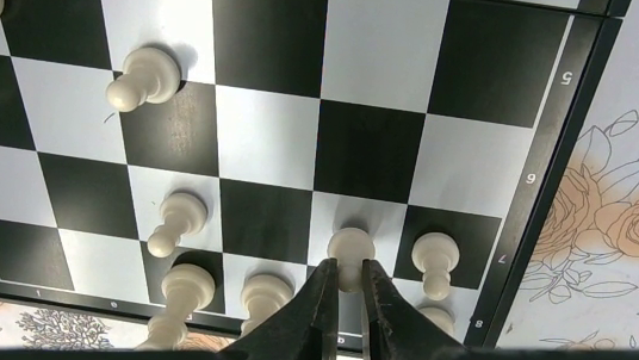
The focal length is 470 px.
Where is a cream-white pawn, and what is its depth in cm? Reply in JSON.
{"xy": [434, 250], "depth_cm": 15.5}
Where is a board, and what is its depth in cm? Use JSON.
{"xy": [399, 113], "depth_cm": 13.8}
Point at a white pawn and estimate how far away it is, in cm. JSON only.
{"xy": [150, 78], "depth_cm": 12.8}
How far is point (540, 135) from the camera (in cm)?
13.8
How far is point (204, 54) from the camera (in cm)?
13.4
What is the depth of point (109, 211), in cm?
16.7
